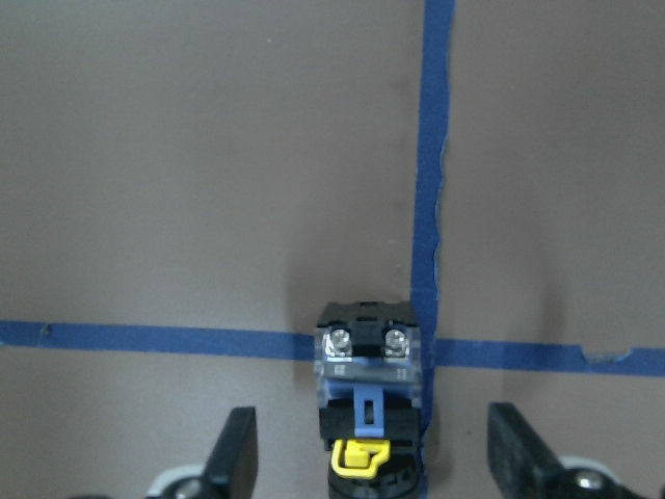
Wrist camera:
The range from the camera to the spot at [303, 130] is 16.7 cm.
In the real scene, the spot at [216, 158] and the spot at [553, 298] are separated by 12.6 cm, point to point.
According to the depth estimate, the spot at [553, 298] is 16.4 cm from the camera.
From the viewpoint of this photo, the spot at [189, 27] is 16.7 cm away.
